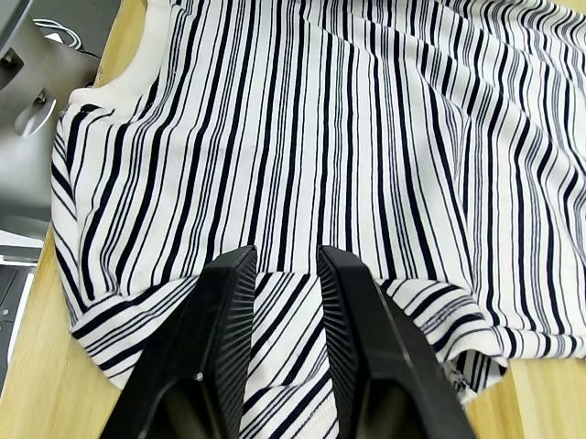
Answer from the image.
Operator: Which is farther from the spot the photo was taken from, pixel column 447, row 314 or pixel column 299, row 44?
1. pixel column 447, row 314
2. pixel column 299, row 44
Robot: 2
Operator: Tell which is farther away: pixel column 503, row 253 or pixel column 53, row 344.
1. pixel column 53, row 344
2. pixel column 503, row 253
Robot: 2
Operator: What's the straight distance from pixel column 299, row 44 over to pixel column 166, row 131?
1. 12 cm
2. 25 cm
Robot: 1
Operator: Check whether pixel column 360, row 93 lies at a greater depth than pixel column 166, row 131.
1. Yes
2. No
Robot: 1
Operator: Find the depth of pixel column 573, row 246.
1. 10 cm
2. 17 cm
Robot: 2
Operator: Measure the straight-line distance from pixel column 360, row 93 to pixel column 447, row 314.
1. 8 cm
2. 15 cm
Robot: 2
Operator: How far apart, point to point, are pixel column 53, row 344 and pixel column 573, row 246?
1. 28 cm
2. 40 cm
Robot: 1
